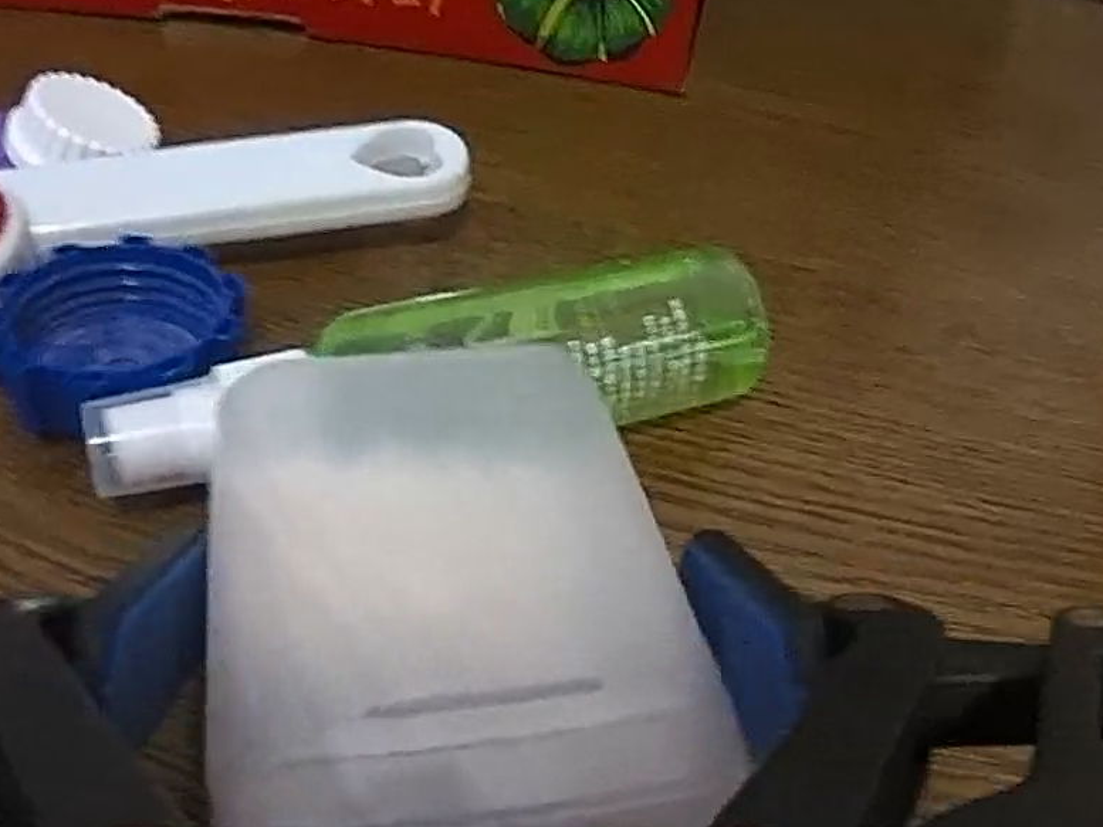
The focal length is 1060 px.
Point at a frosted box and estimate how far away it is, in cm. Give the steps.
Pixel: (449, 595)
Endpoints: (208, 597), (689, 603)
Size in pixels = sqrt((689 - 208)**2 + (603 - 597)**2) = 481 px
Real size ~ 5.5 cm
Depth = focal length * real size / size in pixels = 1060 * 5.5 / 481 = 12.1 cm
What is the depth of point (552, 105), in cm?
32.5
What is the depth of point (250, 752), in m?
0.10
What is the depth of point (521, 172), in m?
0.29
